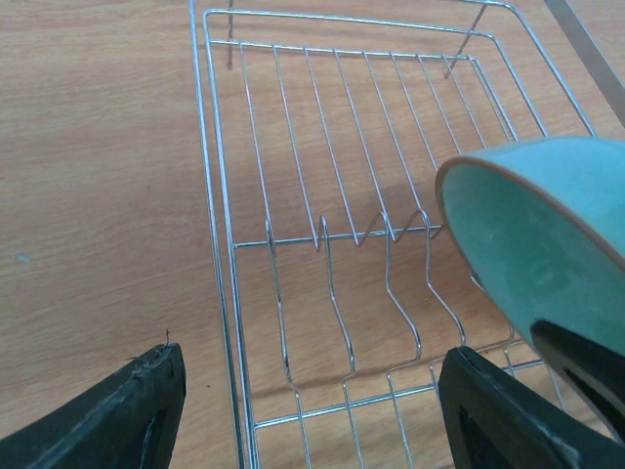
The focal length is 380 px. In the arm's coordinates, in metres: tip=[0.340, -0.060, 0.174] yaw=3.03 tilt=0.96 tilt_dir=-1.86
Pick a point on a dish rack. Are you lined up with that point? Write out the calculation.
Dish rack: pixel (330, 124)
Going straight down, the gripper lands at: (251, 404)
Error right in the image: about 0.053 m
Error up in the image: about 0.234 m
Image right, in the arm's axes = (cos(yaw), sin(yaw)) = (cos(3.03), sin(3.03)) = (-0.994, 0.111)
Image up, in the arm's axes = (-sin(yaw), cos(yaw)) = (-0.111, -0.994)
Move = error right * image right + error up * image up = 0.053 * (-0.994, 0.111) + 0.234 * (-0.111, -0.994) = (-0.079, -0.227) m
New position = tip + move = (0.340, -0.060) + (-0.079, -0.227) = (0.261, -0.287) m
Length of the move = sqrt((-0.079)^2 + (-0.227)^2) = 0.240 m
Lined up (within 0.02 m)? 0.240 >= 0.02, so no
